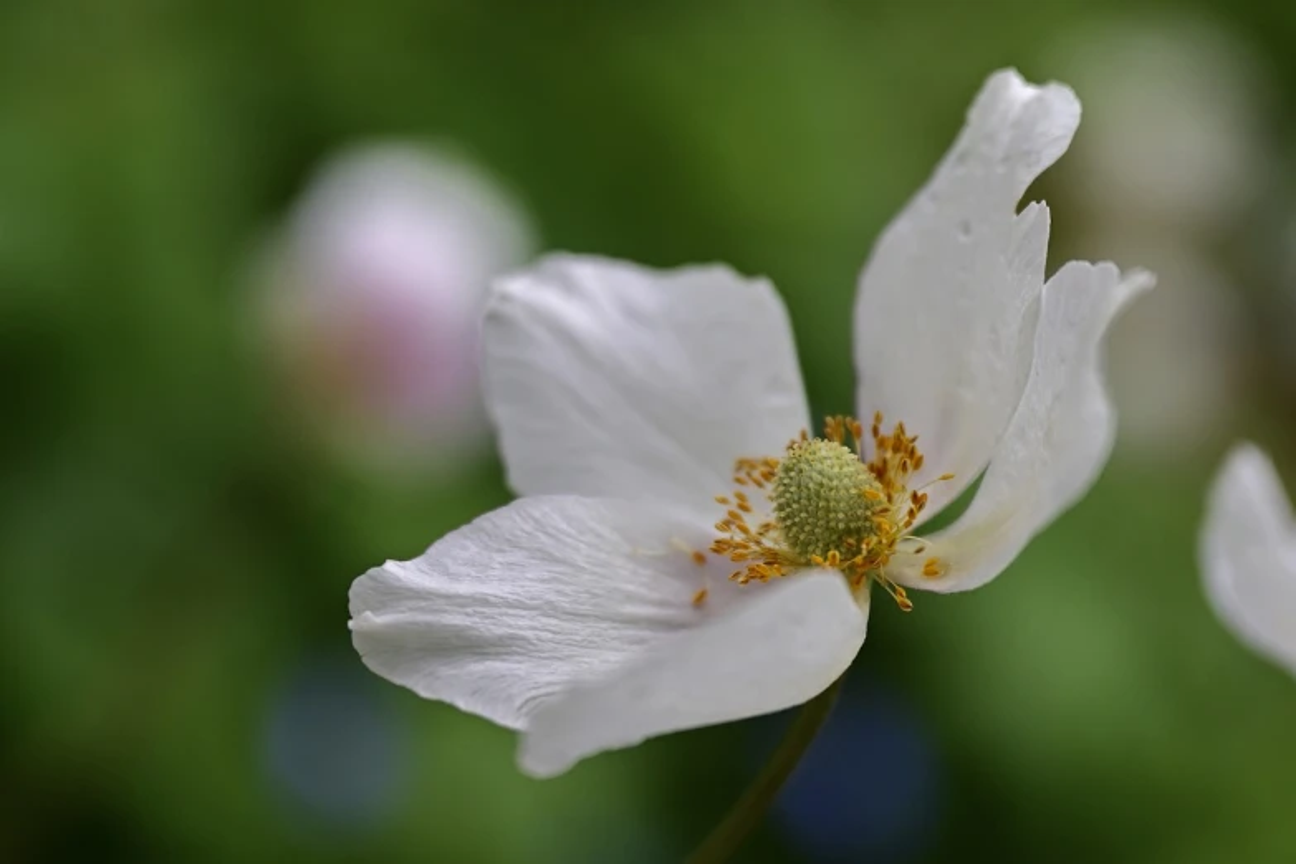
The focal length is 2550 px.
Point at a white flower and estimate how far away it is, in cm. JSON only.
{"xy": [729, 449], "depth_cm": 17.4}
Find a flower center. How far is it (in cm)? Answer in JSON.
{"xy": [826, 507], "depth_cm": 16.2}
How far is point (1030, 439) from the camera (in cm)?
14.7
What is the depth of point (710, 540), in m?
0.17
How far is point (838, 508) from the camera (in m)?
0.16
